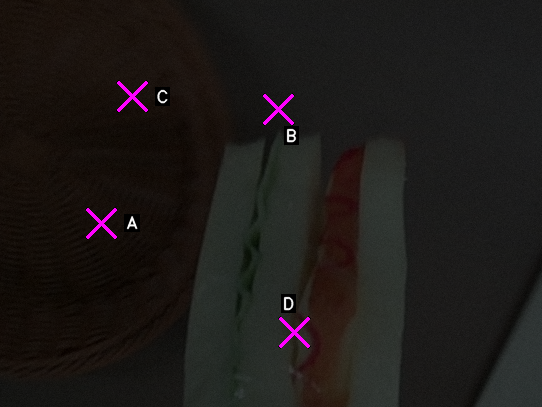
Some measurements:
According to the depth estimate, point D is 12 centimetres from the camera.
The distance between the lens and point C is 45 centimetres.
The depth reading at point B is 45 centimetres.
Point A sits 47 centimetres from the camera.
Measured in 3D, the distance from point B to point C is 10 centimetres.
